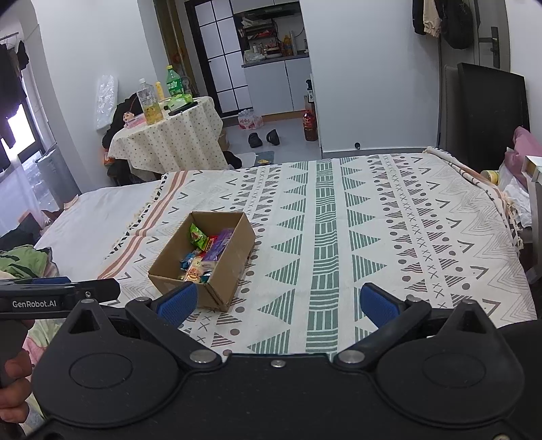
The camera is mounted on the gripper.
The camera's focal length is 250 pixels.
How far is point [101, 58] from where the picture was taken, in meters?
1.345 meters

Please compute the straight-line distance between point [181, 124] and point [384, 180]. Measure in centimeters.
89.8 centimeters

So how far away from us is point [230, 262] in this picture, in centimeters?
47.8 centimeters

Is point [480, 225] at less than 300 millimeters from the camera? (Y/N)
N

